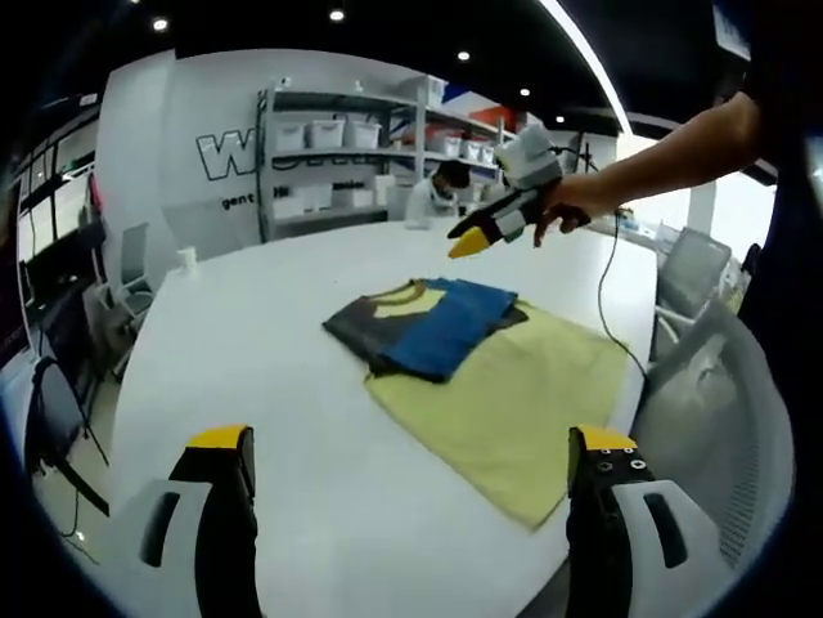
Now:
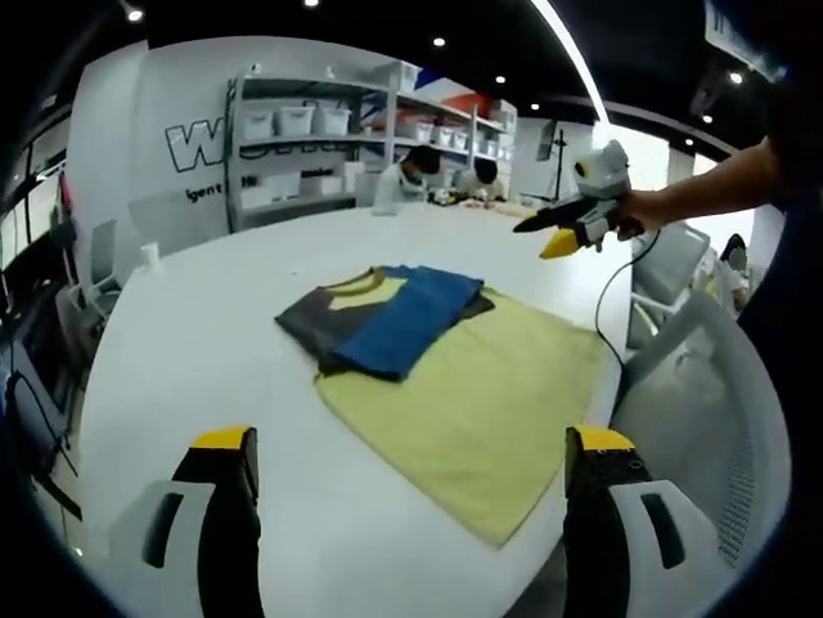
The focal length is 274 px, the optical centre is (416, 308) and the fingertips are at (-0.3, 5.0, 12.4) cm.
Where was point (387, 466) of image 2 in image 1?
[433, 458]
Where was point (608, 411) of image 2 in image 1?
[630, 418]
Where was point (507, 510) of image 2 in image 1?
[541, 497]
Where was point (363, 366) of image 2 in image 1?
[410, 368]
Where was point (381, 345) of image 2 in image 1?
[425, 350]
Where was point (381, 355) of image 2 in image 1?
[426, 359]
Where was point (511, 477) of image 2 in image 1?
[544, 468]
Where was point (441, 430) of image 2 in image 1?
[481, 427]
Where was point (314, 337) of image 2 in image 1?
[362, 342]
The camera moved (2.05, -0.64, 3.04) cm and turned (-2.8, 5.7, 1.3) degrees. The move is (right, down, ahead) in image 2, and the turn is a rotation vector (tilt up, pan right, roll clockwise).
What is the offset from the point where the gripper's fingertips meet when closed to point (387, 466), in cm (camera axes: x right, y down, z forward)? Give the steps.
In image 1: (433, 458)
Lens distortion: too large to triangulate
Depth ≈ 19.8 cm
Right of the camera ≈ -2.4 cm
Down from the camera ≈ 13.1 cm
Offset = (right, down, depth) − fingertips = (-2.4, 13.1, 19.8) − (-0.3, 5.0, 12.4) = (-2.1, 8.1, 7.4) cm
Would the fingertips close on that exact spot? no
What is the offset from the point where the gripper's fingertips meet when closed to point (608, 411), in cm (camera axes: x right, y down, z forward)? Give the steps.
In image 1: (630, 418)
Lens distortion: too large to triangulate
Depth ≈ 24.4 cm
Right of the camera ≈ 22.4 cm
Down from the camera ≈ 12.0 cm
Offset = (right, down, depth) − fingertips = (22.4, 12.0, 24.4) − (-0.3, 5.0, 12.4) = (22.7, 7.0, 12.0) cm
Would the fingertips close on that exact spot? no
